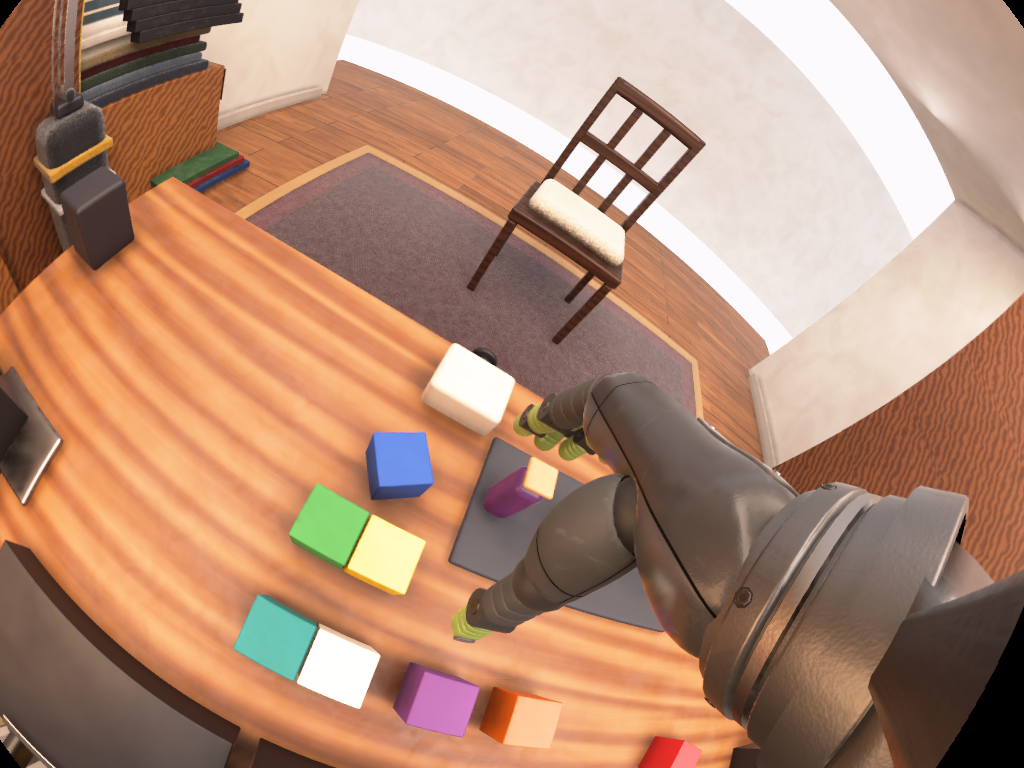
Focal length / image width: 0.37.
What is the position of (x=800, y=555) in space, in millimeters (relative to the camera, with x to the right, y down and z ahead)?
(49, 29, 46)

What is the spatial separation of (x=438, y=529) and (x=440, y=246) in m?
1.712

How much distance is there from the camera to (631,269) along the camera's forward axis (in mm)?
2948

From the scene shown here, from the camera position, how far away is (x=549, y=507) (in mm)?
474

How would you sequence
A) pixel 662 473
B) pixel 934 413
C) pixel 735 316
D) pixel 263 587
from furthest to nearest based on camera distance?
pixel 735 316 > pixel 934 413 > pixel 263 587 > pixel 662 473

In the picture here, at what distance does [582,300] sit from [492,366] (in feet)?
6.069

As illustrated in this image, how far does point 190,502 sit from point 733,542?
435mm

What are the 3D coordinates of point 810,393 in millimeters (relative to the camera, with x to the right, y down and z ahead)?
(2473, 79, 2430)

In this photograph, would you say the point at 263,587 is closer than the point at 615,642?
Yes

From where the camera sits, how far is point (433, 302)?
5.288 ft

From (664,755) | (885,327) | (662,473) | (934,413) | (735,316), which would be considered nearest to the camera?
(662,473)

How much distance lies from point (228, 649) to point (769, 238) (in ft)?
22.149

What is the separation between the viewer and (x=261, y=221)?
1363 millimetres

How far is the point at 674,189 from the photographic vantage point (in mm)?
4731

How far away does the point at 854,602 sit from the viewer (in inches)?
1.19

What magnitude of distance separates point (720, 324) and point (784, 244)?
2.969 m

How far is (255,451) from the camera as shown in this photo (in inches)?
13.23

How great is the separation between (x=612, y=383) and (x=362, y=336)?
16.85 inches

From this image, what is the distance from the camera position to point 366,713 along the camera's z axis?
25.0 centimetres

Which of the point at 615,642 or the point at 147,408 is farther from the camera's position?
the point at 615,642

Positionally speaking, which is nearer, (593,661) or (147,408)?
(147,408)

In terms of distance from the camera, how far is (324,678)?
217 millimetres

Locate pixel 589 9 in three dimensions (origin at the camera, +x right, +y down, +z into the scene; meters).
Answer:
(1.022, -4.939, 3.117)
